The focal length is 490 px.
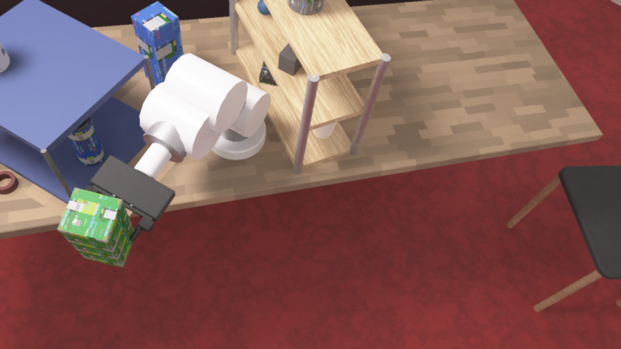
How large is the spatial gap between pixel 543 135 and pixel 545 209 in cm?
114.1

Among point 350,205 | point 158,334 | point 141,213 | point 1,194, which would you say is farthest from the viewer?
point 350,205

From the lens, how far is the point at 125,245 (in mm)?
867

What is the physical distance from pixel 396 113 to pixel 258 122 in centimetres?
38.7

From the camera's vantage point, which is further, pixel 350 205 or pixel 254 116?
pixel 350 205

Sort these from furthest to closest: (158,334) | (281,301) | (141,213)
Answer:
(281,301)
(158,334)
(141,213)

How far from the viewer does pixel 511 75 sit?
1402 millimetres

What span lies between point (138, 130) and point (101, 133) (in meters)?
0.080

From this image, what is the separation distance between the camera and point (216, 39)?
1340mm

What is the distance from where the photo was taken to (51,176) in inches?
41.38

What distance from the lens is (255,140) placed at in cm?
113.9

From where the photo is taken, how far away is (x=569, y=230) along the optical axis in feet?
7.386

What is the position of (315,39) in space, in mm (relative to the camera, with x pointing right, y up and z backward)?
(9, 255, -930)

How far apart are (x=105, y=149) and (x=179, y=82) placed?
337 mm

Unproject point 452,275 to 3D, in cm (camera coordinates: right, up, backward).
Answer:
(59.5, -42.6, -206.7)

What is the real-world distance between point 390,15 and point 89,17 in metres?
0.876

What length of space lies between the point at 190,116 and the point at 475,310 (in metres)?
1.573

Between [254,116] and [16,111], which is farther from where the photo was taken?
[254,116]

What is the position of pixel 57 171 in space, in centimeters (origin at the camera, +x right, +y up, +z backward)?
(-45.7, 0.6, -88.8)

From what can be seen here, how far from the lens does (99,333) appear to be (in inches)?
70.31

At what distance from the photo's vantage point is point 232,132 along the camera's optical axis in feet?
3.613

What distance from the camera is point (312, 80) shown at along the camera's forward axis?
0.876m
